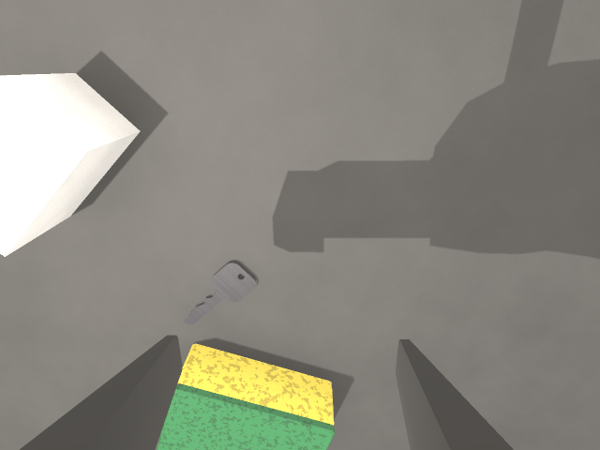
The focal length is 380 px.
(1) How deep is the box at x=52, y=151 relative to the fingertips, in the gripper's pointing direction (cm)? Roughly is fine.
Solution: 3
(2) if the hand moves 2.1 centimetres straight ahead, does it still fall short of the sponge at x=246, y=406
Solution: yes
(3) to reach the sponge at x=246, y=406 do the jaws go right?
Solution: no
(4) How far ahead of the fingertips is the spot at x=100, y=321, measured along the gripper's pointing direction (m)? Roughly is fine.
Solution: 0.09
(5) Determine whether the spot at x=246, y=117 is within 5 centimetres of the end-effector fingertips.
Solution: no
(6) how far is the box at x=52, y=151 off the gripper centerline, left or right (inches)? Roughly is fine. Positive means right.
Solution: -4
